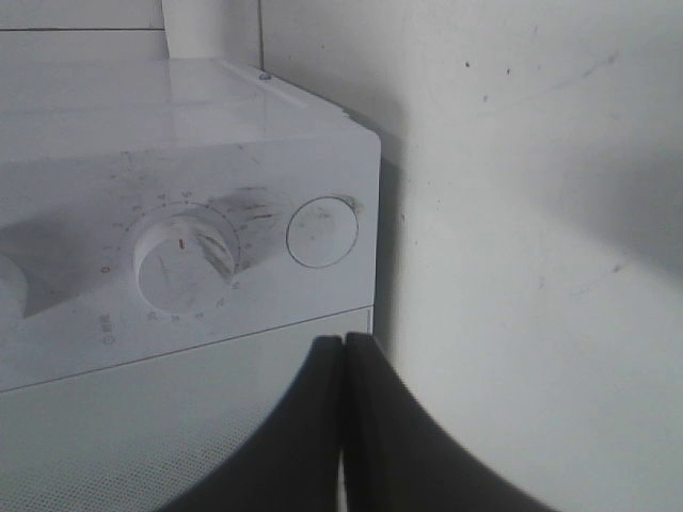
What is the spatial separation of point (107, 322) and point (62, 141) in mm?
73

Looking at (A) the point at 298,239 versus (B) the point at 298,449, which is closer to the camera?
(B) the point at 298,449

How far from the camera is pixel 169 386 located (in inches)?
9.55

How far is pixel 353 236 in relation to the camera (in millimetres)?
251

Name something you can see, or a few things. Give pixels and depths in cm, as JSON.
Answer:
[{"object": "button", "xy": [324, 230], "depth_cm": 24.3}]

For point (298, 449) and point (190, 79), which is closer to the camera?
point (298, 449)

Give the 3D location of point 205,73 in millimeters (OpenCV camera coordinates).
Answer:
(-96, -115, 377)

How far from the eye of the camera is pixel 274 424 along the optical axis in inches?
3.17

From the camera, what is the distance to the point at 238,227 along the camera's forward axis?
0.225m

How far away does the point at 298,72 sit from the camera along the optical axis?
37.2 centimetres

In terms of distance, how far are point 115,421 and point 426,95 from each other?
7.81 inches

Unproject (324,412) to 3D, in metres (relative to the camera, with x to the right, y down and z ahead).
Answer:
(-0.003, 0.028, 0.084)

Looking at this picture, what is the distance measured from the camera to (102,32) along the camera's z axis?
2.968 ft

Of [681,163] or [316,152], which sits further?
[316,152]

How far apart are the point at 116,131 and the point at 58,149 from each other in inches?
1.17

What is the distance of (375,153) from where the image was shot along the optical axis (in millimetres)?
240

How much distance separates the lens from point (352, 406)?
0.093 m

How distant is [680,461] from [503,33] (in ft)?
0.458
